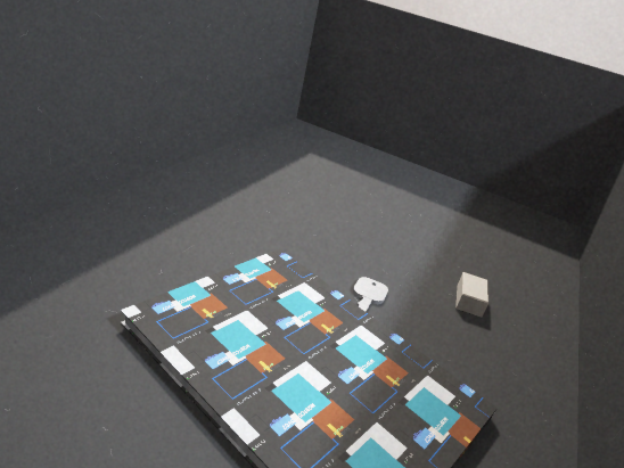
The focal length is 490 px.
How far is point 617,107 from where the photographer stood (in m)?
0.498

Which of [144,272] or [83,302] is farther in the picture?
[144,272]

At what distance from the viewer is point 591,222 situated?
50.7 cm

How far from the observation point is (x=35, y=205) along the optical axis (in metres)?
0.359

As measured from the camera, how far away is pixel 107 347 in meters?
0.274

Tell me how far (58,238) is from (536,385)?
1.116 feet

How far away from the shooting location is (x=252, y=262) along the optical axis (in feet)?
1.152

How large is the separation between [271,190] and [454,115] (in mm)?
254

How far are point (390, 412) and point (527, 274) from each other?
9.58 inches

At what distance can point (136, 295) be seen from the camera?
314 millimetres

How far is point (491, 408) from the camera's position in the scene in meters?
0.277

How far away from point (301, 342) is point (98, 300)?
12.7 cm

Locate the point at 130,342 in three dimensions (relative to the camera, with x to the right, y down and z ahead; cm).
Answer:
(-10.3, 6.1, 28.1)

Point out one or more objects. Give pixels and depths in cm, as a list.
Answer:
- key [369, 292]: 36.1 cm
- book [311, 386]: 26.5 cm
- block [471, 295]: 36.2 cm

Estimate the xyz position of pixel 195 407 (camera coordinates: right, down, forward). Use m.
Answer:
(-0.060, 0.089, 0.252)

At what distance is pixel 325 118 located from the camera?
65.9cm

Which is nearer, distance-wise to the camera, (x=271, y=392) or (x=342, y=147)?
(x=271, y=392)

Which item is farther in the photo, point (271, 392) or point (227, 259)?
point (227, 259)
